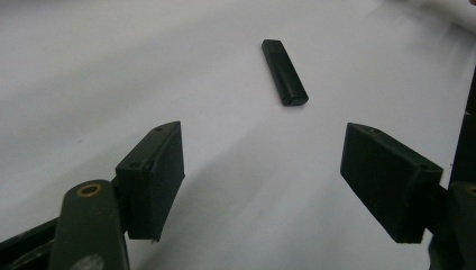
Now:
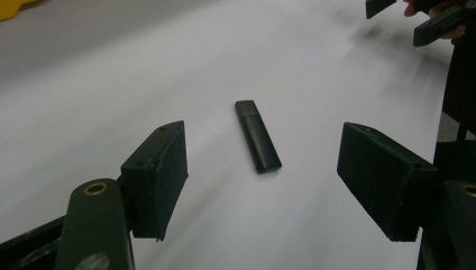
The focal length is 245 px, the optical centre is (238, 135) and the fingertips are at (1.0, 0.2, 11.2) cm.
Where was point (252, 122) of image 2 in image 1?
[279, 59]
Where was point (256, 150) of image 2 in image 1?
[282, 81]
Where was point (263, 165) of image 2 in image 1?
[290, 95]
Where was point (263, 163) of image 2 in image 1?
[290, 93]
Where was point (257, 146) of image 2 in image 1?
[284, 79]
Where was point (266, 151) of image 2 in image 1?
[293, 83]
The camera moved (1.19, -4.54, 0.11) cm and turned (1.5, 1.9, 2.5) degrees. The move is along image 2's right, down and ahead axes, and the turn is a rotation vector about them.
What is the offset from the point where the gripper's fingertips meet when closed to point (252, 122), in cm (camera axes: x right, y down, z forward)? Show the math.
Match in image 1: (279, 59)
Lens distortion: small
Without the rotation = (279, 59) rotated by (-1.5, -1.9, -2.5) degrees = (267, 65)
Parallax in y = 65 − 122 = -57 px
Pixels from centre = 65 − 135 = -70 px
Depth = (focal length × move down − pixels from centre × move ahead) ÷ parallax = (245 × (-4.54) − (-70) × 0.11) ÷ (-57) = (-1112.3 − (-7.7)) ÷ (-57) = -1104.6 ÷ (-57) = 19.4 cm
Right of the camera = (x − centre x) × depth ÷ focal length = (252 − 238) × 19.4 ÷ 245 = 1.1 cm
Down from the camera = (y − centre y) × depth ÷ focal length = (122 − 135) × 19.4 ÷ 245 = -1.0 cm
Offset = (right, down, depth) − fingertips = (1.1, -1.0, 19.4) − (1.0, 0.2, 11.2) = (0.1, -1.2, 8.2) cm
Is that point where the fingertips would close? no
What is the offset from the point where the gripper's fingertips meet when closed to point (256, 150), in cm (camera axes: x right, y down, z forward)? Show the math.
Match in image 1: (282, 81)
Lens distortion: small
Without the rotation = (282, 81) rotated by (-1.5, -1.9, -2.5) degrees = (271, 86)
Parallax in y = 86 − 150 = -64 px
Pixels from centre = 86 − 135 = -49 px
Depth = (focal length × move down − pixels from centre × move ahead) ÷ parallax = (245 × (-4.54) − (-49) × 0.11) ÷ (-64) = (-1112.3 − (-5.39)) ÷ (-64) = -1106.91 ÷ (-64) = 17.3 cm
Right of the camera = (x − centre x) × depth ÷ focal length = (256 − 238) × 17.3 ÷ 245 = 1.3 cm
Down from the camera = (y − centre y) × depth ÷ focal length = (150 − 135) × 17.3 ÷ 245 = 1.1 cm
Offset = (right, down, depth) − fingertips = (1.3, 1.1, 17.3) − (1.0, 0.2, 11.2) = (0.3, 0.9, 6.1) cm
Is that point where the fingertips would close? no
